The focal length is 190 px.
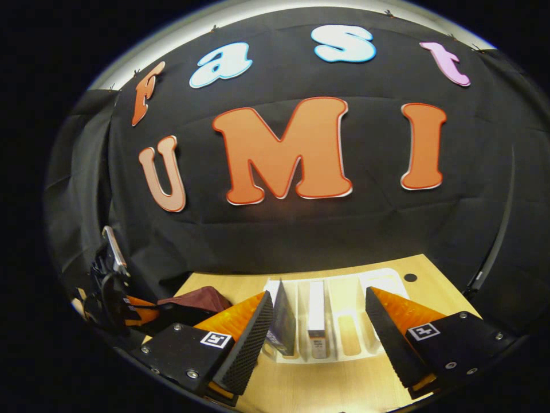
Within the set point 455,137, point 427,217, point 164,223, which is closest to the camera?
point 455,137

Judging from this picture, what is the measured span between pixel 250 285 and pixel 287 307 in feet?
1.038

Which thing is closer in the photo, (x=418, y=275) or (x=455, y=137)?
(x=455, y=137)

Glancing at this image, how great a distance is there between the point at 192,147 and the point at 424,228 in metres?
0.896

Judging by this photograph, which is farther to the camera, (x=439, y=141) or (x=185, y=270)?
(x=185, y=270)

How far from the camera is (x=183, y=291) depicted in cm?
70.5

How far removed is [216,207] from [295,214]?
0.869ft

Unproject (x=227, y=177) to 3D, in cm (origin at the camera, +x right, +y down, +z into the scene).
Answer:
(-14.6, -9.9, 54.2)

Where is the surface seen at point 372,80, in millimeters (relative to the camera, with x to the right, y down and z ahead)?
(245, -412, 344)

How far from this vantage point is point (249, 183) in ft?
1.735

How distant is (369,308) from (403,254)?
2.226ft

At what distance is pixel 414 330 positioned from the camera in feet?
0.167

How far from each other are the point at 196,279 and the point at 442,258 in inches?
47.49

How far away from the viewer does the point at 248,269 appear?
0.733 metres

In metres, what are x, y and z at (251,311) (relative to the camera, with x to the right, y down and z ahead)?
(-0.021, 0.085, 0.112)

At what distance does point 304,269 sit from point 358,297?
0.289 m

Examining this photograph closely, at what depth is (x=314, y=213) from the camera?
549 millimetres

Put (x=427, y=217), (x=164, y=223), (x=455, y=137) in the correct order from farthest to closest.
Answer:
(x=164, y=223) → (x=427, y=217) → (x=455, y=137)

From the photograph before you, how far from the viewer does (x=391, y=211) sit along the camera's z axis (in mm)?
505

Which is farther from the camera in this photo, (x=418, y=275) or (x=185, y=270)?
(x=185, y=270)

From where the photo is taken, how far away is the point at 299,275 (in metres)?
0.699

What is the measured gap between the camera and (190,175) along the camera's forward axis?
1.888 feet

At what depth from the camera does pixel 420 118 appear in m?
0.347
